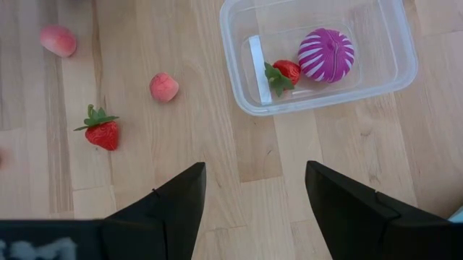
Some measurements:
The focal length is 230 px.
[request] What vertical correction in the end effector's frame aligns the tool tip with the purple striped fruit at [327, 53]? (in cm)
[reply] 4.6cm up
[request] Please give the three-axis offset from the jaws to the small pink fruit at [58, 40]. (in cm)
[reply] 19.9cm left; 5.9cm up; 17.4cm forward
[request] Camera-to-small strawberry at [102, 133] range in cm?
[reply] 23.9cm
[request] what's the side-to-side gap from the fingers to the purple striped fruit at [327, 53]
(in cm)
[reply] 8.2cm right
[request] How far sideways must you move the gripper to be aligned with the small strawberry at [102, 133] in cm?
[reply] 14.4cm left
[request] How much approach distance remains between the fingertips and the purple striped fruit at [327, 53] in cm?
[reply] 14.4cm
